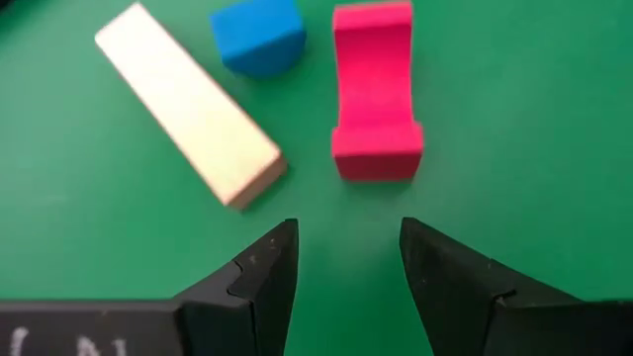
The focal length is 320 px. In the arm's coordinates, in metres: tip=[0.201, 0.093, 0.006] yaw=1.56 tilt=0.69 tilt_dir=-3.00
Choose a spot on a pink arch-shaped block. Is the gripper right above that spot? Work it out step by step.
Pink arch-shaped block: at (374, 99)
Spot straight below the gripper: (350, 244)
Gap right in the picture: about 0.010 m
Gap up in the picture: about 0.050 m
Picture right, in the arm's axes = (cos(yaw), sin(yaw)) = (cos(1.56), sin(1.56)) = (0.011, 1.000)
Picture up, in the arm's axes = (-sin(yaw), cos(yaw)) = (-1.000, 0.011)
Move = gap right * picture right + gap up * picture up = 0.010 * (0.011, 1.000) + 0.050 * (-1.000, 0.011) = (-0.050, 0.011) m
Target = tip + move = (0.201, 0.093) + (-0.050, 0.011) = (0.151, 0.104) m
Distance to move = sqrt((-0.050)^2 + 0.011^2) = 0.051 m
Lined up (within 0.02 m)? 0.051 >= 0.02, so no
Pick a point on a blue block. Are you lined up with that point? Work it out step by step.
Blue block: at (259, 36)
Spot straight below the gripper: (350, 244)
Gap right in the picture: about -0.037 m
Gap up in the picture: about 0.089 m
Picture right, in the arm's axes = (cos(yaw), sin(yaw)) = (cos(1.56), sin(1.56)) = (0.011, 1.000)
Picture up, in the arm's axes = (-sin(yaw), cos(yaw)) = (-1.000, 0.011)
Move = gap right * picture right + gap up * picture up = -0.037 * (0.011, 1.000) + 0.089 * (-1.000, 0.011) = (-0.089, -0.036) m
Target = tip + move = (0.201, 0.093) + (-0.089, -0.036) = (0.112, 0.057) m
Distance to move = sqrt((-0.089)^2 + (-0.036)^2) = 0.096 m
Lined up (within 0.02 m)? 0.096 >= 0.02, so no
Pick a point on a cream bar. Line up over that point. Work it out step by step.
Cream bar: at (188, 104)
Spot straight below the gripper: (350, 244)
Gap right in the picture: about -0.071 m
Gap up in the picture: about 0.061 m
Picture right, in the arm's axes = (cos(yaw), sin(yaw)) = (cos(1.56), sin(1.56)) = (0.011, 1.000)
Picture up, in the arm's axes = (-sin(yaw), cos(yaw)) = (-1.000, 0.011)
Move = gap right * picture right + gap up * picture up = -0.071 * (0.011, 1.000) + 0.061 * (-1.000, 0.011) = (-0.062, -0.070) m
Target = tip + move = (0.201, 0.093) + (-0.062, -0.070) = (0.139, 0.023) m
Distance to move = sqrt((-0.062)^2 + (-0.070)^2) = 0.094 m
Already lined up (within 0.02 m)? 0.094 >= 0.02, so no
